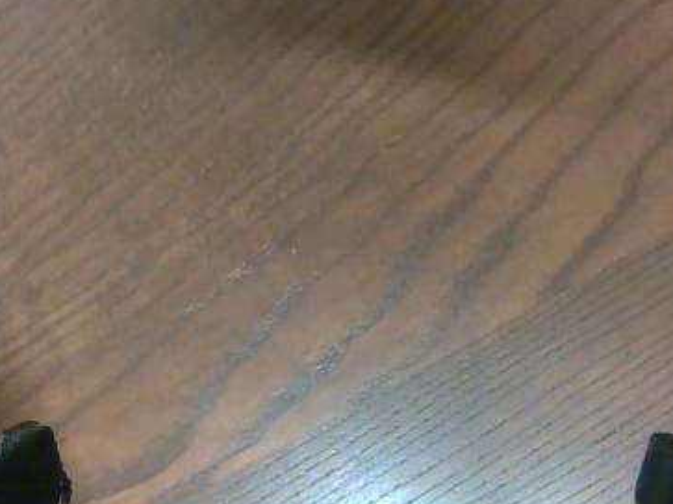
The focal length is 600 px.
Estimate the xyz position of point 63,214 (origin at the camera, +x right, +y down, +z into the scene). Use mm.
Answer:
(-106, -15, 236)

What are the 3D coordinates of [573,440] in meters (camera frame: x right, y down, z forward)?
(0.084, 0.066, 0.210)

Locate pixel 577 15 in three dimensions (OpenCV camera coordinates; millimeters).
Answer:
(81, -79, 201)

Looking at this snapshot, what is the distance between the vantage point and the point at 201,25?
0.22 meters

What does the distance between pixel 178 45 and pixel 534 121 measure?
13.2cm

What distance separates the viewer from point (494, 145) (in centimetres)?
20.8

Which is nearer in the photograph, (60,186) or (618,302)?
(618,302)

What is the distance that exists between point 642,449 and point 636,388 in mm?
22

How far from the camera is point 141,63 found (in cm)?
22.7

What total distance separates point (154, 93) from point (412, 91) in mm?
96

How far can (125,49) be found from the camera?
8.96 inches

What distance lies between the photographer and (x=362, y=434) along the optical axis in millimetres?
222

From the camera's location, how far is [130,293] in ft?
0.77

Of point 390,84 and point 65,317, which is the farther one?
point 65,317

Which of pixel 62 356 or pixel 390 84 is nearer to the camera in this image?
pixel 390 84

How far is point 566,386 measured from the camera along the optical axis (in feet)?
0.69

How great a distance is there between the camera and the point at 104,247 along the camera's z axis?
234 mm

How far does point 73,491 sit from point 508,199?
20.6 cm

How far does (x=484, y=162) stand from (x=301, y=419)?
11.5 cm

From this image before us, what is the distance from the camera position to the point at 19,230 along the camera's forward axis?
0.784ft

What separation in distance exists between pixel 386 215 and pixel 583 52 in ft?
0.28
